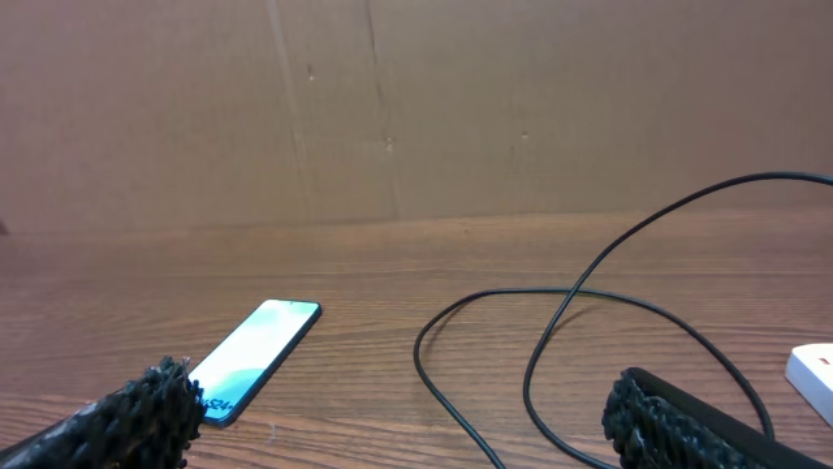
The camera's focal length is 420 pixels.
[request] Left or right: where is the phone at <232, 373> relative to the jaws?
[reply] Left.
[request] What's the forward offset of the phone at <232, 373> from the fingertips along the tool axis?
[reply] 218 millimetres.
